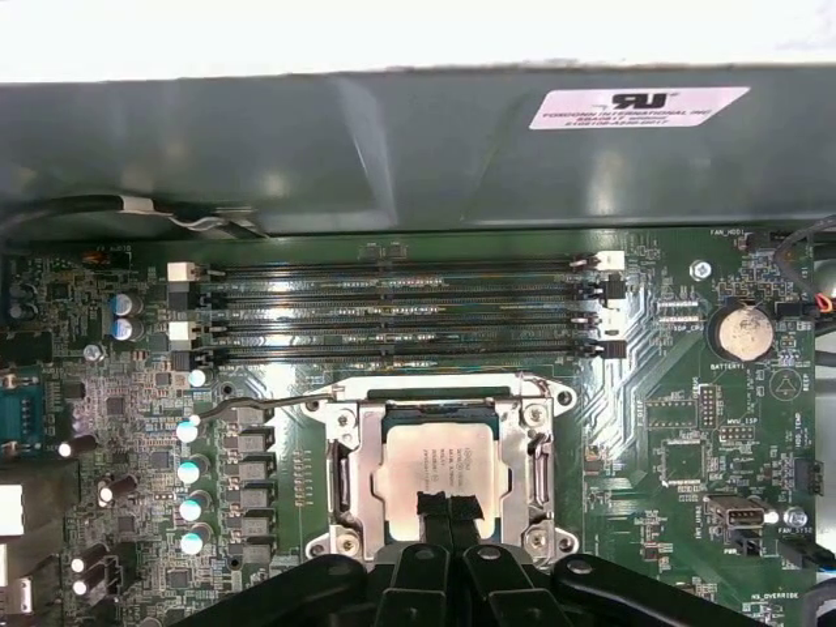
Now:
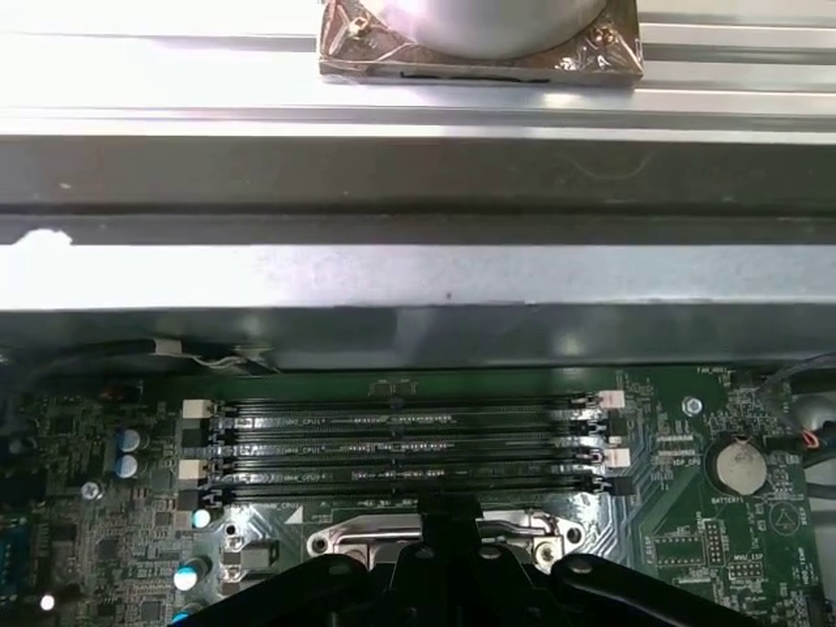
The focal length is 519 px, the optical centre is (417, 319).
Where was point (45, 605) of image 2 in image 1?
[62, 452]
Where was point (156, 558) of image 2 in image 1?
[160, 414]
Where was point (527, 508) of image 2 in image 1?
[517, 372]
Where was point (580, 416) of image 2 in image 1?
[577, 278]
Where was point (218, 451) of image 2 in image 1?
[208, 314]
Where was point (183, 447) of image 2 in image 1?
[173, 310]
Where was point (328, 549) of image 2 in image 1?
[320, 408]
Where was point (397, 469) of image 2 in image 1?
[387, 333]
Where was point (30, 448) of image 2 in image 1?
[31, 313]
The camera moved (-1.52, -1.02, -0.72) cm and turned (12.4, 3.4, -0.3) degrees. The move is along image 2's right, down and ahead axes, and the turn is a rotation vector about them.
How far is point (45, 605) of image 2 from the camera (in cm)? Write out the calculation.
In image 1: (62, 452)
Lens distortion: small
Without the rotation = (62, 452) rotated by (-12.4, -3.4, 0.3) degrees = (-21, 588)
Parallax in x = -21 − 45 = -66 px
Pixels from centre = -21 − 417 = -438 px
Depth = (focal length × move right − pixels from centre × move ahead) ÷ parallax = (519 × (-1.52) − (-438) × (-0.72)) ÷ (-66) = (-788.88 − 315.36) ÷ (-66) = -1104.24 ÷ (-66) = 16.7 cm
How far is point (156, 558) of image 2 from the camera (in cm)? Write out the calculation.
In image 1: (160, 414)
Lens distortion: small
Without the rotation = (160, 414) rotated by (-12.4, -3.4, 0.3) degrees = (100, 541)
Parallax in x = 100 − 156 = -56 px
Pixels from centre = 100 − 417 = -317 px
Depth = (focal length × move right − pixels from centre × move ahead) ÷ parallax = (519 × (-1.52) − (-317) × (-0.72)) ÷ (-56) = (-788.88 − 228.24) ÷ (-56) = -1017.12 ÷ (-56) = 18.2 cm
